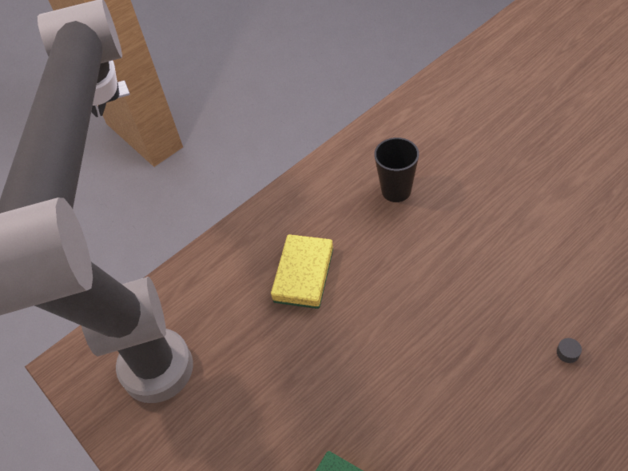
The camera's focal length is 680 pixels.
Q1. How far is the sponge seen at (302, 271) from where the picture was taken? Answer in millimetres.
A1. About 1026 mm

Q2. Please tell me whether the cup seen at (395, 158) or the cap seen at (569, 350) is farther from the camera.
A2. The cup

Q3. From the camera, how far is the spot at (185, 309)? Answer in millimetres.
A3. About 1037 mm

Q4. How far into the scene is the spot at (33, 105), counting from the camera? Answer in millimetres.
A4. About 707 mm

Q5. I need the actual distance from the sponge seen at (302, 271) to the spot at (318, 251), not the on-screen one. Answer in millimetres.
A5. About 42 mm

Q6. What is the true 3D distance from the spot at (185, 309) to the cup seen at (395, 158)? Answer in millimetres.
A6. About 410 mm

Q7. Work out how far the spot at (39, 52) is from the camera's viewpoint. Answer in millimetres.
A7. About 2632 mm

